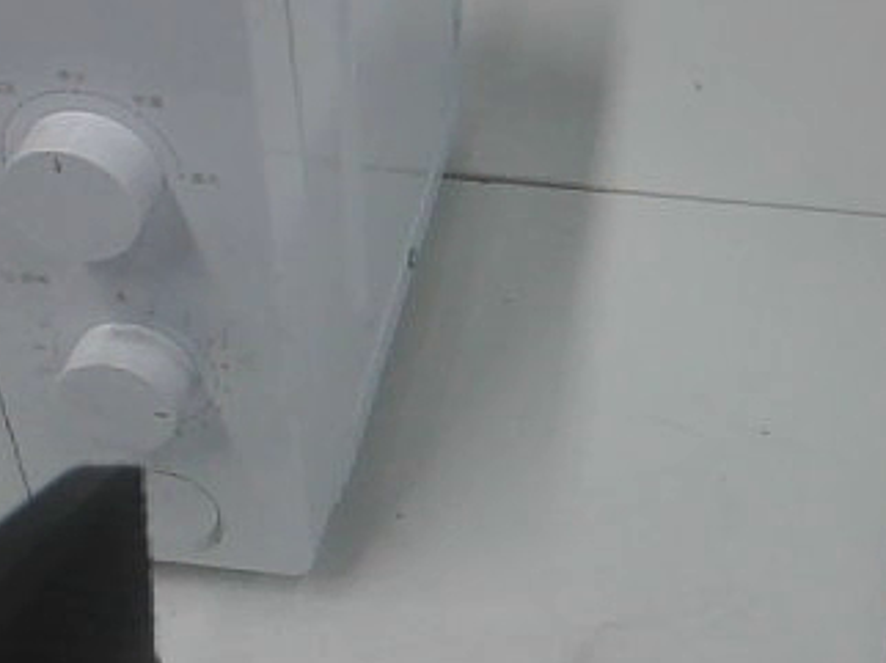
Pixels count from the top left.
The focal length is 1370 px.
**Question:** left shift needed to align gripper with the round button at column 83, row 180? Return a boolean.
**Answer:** True

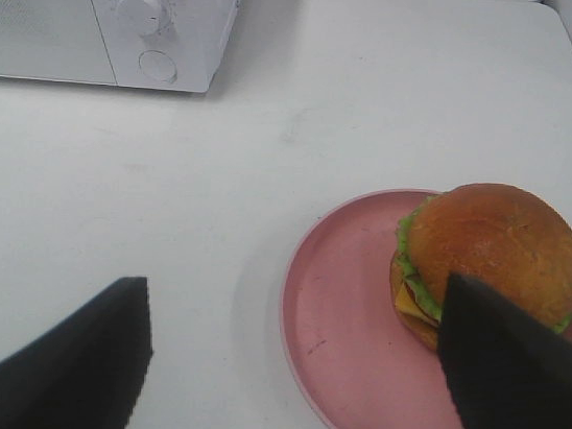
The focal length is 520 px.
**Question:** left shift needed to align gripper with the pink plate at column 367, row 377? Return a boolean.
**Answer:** False

